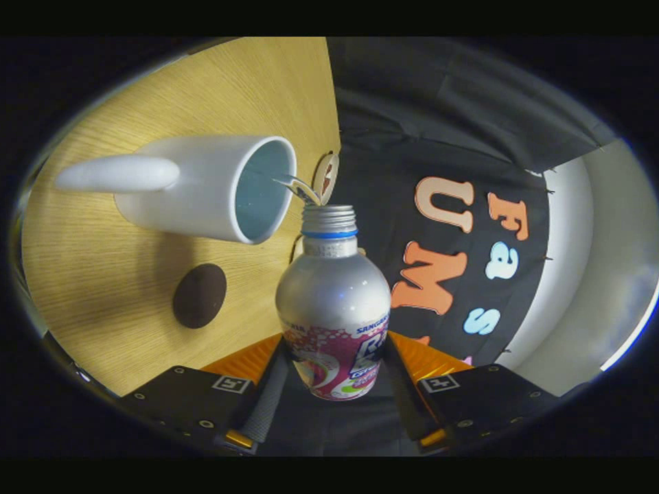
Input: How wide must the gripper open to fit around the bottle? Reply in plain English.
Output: The physical width of the bottle comes out to 62 mm.
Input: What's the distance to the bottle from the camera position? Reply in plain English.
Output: The camera's distance to the bottle comes out to 101 mm.
